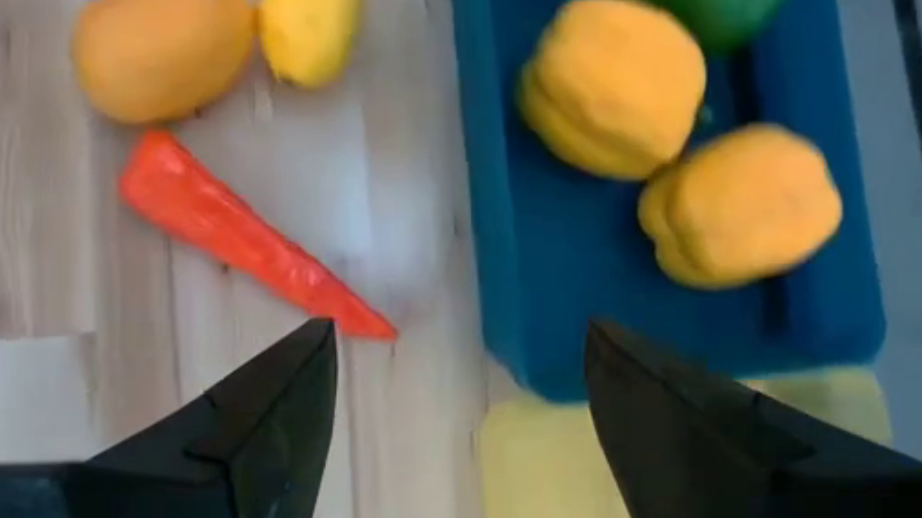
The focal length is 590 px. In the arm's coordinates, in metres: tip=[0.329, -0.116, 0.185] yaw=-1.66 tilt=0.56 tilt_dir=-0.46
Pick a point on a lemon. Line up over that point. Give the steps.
Lemon: at (308, 15)
Going straight down, the gripper lands at: (346, 346)
Error right in the picture ≈ -0.025 m
Error up in the picture ≈ 0.144 m
Picture right, in the arm's axes = (cos(yaw), sin(yaw)) = (cos(-1.66), sin(-1.66)) = (-0.089, -0.996)
Picture up, in the arm's axes = (-sin(yaw), cos(yaw)) = (0.996, -0.089)
Move = error right * picture right + error up * picture up = -0.025 * (-0.089, -0.996) + 0.144 * (0.996, -0.089) = (0.146, 0.012) m
Goal = tip + move = (0.329, -0.116) + (0.146, 0.012) = (0.475, -0.104) m
Distance to move = sqrt(0.146^2 + 0.012^2) = 0.146 m
Already lined up (within 0.02 m)? 0.146 >= 0.02, so no
